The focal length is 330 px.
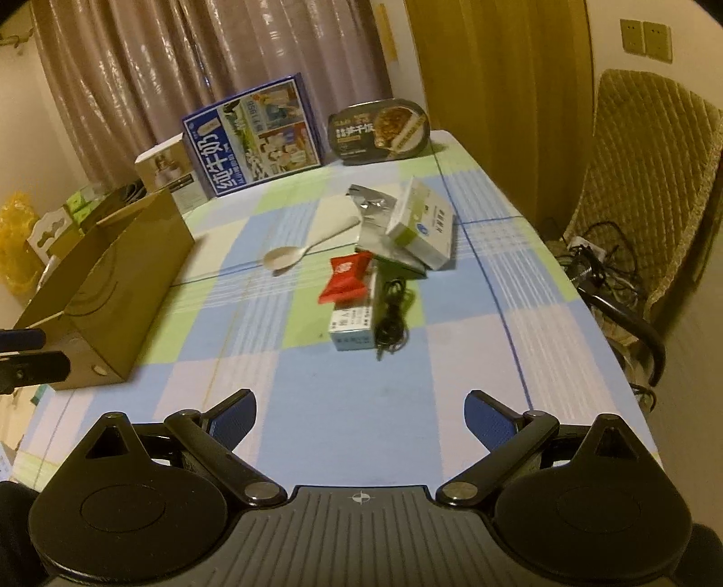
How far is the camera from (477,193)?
19.07 inches

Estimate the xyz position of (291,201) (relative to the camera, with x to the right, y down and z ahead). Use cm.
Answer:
(-13.2, -21.0, 61.5)

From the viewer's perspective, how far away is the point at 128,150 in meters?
1.43

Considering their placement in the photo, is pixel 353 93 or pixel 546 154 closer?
pixel 546 154

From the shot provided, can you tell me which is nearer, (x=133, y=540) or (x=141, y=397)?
(x=133, y=540)

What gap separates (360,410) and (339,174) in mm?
538

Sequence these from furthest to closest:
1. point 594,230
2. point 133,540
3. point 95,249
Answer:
point 594,230
point 95,249
point 133,540

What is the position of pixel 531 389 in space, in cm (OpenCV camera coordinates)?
(13.8, 6.2, 24.3)

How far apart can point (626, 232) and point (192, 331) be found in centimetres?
91.6

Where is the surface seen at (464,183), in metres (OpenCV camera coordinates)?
(0.174, -0.214, 0.517)

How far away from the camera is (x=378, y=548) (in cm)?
4.3

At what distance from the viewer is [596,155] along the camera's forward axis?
65.9 cm

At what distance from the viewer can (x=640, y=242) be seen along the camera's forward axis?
566 mm

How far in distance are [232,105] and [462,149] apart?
499mm

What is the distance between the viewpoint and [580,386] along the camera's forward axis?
22.9 centimetres

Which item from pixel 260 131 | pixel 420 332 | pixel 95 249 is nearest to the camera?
pixel 420 332

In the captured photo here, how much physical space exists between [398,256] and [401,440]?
0.656 feet

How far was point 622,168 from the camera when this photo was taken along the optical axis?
1.875 feet

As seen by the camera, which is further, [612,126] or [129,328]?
[612,126]

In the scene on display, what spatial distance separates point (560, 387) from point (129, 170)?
85.78 inches

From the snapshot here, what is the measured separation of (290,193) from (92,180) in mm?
1825

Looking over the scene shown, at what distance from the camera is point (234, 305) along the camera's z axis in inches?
16.59

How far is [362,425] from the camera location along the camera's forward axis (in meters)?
0.26
